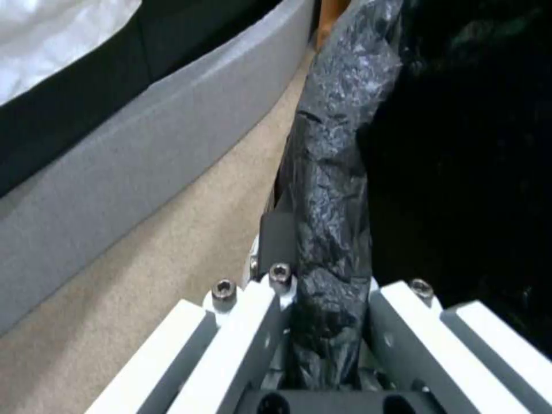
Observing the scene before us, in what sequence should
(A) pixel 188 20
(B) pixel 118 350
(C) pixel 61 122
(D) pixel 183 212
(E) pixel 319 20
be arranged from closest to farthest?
(C) pixel 61 122 → (B) pixel 118 350 → (A) pixel 188 20 → (D) pixel 183 212 → (E) pixel 319 20

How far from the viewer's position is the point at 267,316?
8.4cm

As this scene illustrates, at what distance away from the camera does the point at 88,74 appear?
399 mm

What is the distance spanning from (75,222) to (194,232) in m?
0.203

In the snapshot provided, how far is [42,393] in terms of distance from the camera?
39.9cm

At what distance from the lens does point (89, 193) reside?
460 mm

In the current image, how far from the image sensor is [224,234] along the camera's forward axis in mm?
579

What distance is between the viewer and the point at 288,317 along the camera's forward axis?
0.314ft

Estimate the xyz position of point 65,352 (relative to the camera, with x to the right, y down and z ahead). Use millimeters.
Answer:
(-327, 172, 431)

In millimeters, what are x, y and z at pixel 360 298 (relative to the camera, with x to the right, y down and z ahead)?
(28, 23, 91)

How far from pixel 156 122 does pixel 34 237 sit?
0.753 feet

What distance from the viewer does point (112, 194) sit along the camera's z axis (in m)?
0.496

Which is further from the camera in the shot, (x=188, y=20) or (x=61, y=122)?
(x=188, y=20)

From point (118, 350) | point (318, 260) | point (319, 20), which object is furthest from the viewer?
point (319, 20)

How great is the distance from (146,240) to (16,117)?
26.6cm

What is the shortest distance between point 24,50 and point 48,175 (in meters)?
0.153

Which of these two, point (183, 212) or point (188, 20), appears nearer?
point (188, 20)

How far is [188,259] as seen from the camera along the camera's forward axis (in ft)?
1.777

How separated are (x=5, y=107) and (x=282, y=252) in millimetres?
392

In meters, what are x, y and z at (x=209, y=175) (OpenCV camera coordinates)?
(-0.158, -0.054, 0.669)

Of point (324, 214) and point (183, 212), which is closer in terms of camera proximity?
point (324, 214)

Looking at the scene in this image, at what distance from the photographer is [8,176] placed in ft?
1.151

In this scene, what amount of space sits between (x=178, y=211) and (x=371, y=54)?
55.1 cm
